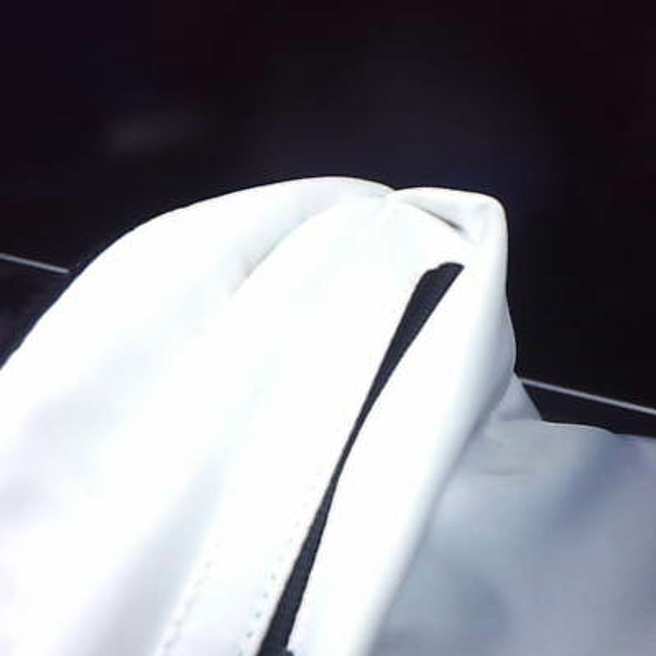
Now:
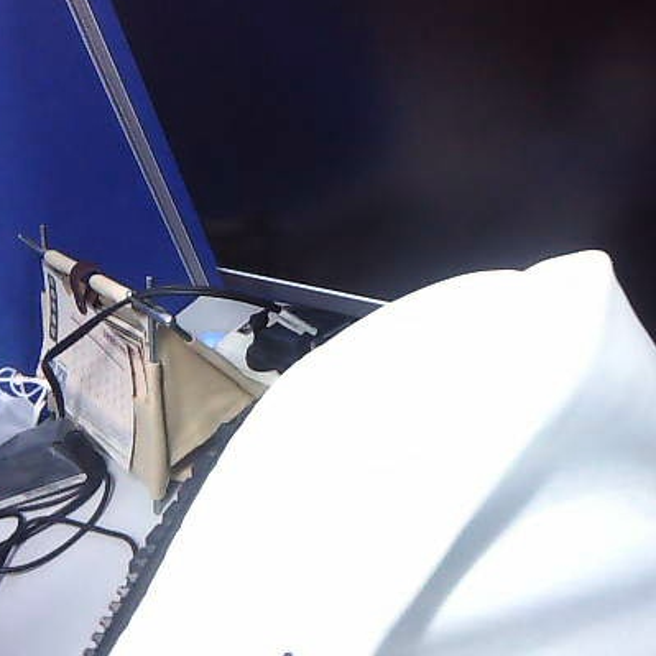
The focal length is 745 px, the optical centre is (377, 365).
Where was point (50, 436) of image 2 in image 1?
out of view
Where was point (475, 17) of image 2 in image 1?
out of view
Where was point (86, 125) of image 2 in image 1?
out of view
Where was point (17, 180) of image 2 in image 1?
out of view
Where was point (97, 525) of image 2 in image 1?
out of view
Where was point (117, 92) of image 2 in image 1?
out of view
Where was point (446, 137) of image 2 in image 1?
[157, 101]
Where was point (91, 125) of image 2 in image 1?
out of view
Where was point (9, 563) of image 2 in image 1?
out of view
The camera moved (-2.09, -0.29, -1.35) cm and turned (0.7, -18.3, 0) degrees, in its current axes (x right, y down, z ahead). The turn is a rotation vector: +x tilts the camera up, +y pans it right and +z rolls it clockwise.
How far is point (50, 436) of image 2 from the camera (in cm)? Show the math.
Same point in image 1: out of view, so can't triangulate
Estimated depth ≈ 59.8 cm
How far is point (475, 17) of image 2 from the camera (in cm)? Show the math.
Same point in image 1: out of view, so can't triangulate
Estimated depth ≈ 31.4 cm
